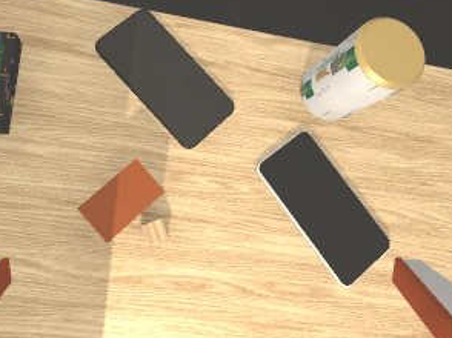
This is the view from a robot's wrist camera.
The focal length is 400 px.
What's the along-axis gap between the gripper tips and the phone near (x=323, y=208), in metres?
Approx. 0.291 m.

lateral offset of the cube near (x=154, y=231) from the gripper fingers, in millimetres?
44 mm left to line up with the cube near (x=154, y=231).

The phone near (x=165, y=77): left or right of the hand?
Confirmed: left.

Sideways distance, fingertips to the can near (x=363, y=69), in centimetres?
That's 13.5 cm right.

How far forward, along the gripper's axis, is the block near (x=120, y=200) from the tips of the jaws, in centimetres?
23.3 cm ahead.

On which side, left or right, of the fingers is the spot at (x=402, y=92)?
Right, I think.

